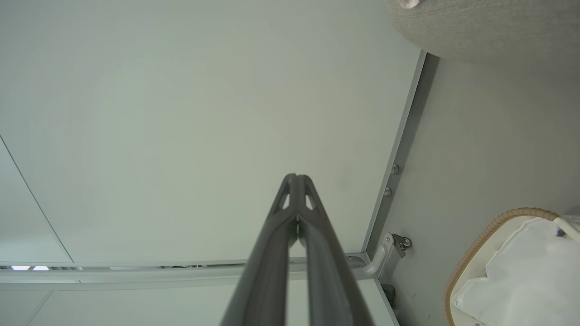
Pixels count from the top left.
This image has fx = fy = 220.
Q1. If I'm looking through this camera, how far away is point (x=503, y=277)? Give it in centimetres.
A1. 35.8 centimetres

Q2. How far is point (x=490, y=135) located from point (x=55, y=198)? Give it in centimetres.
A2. 118.2 centimetres

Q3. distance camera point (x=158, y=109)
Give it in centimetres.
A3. 57.5 centimetres

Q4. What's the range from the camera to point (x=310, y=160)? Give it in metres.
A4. 0.702 metres

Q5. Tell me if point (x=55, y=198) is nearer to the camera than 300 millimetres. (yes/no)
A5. No

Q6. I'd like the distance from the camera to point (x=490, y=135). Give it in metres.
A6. 0.467 metres

